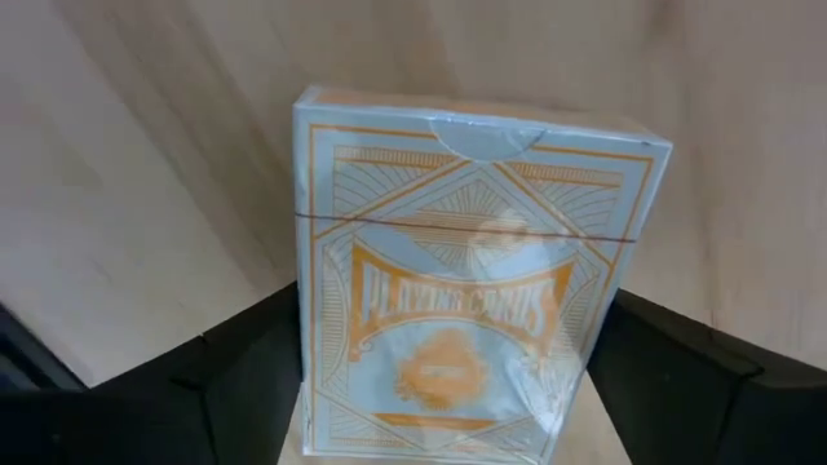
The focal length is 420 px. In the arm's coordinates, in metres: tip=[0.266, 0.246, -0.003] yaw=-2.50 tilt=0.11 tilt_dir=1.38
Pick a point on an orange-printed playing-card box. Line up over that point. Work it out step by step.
Orange-printed playing-card box: pixel (472, 202)
Where the gripper would land: (452, 302)
Offset right in the image ≈ 0.002 m
Offset up in the image ≈ 0.036 m
Image right, in the arm's axes = (cos(yaw), sin(yaw)) = (cos(-2.50), sin(-2.50)) = (-0.801, -0.598)
Image up, in the arm's axes = (-sin(yaw), cos(yaw)) = (0.598, -0.801)
Move = offset right × image right + offset up × image up = 0.002 × (-0.801, -0.598) + 0.036 × (0.598, -0.801) = (0.020, -0.030) m
New position = tip + move = (0.266, 0.246) + (0.020, -0.030) = (0.286, 0.216) m
Length of the move = √(0.020² + (-0.030)²) = 0.036 m
Lined up to begin with (within 0.02 m)? 0.036 ≥ 0.02, so no
